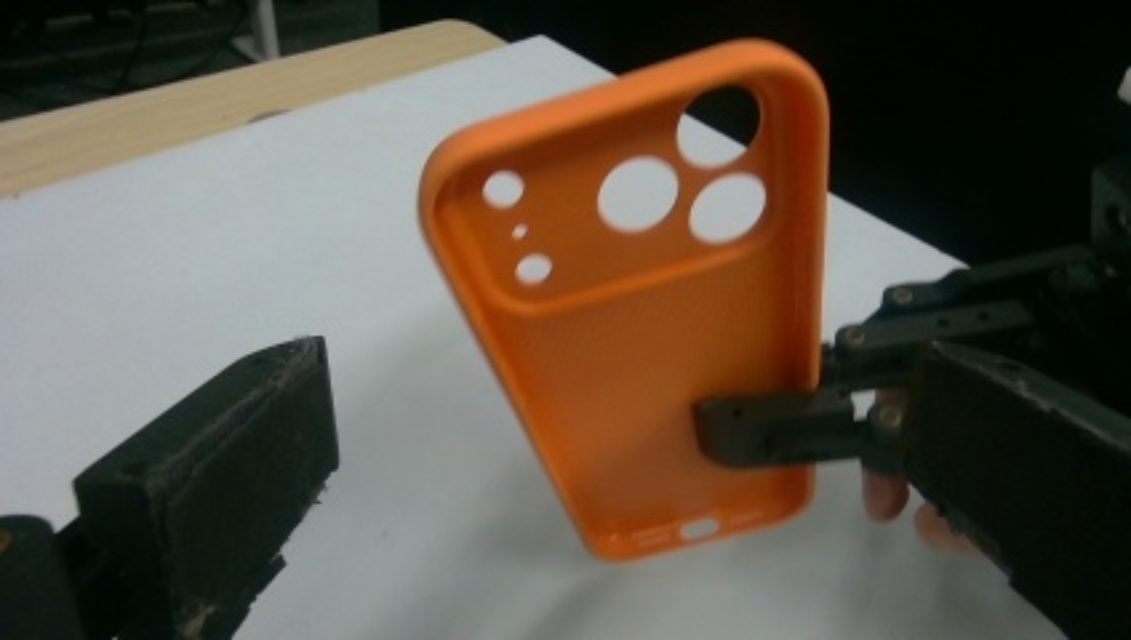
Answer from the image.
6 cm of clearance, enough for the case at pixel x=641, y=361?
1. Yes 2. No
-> 2
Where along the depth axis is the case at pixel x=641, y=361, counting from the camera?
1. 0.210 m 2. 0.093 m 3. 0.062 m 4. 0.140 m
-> 4
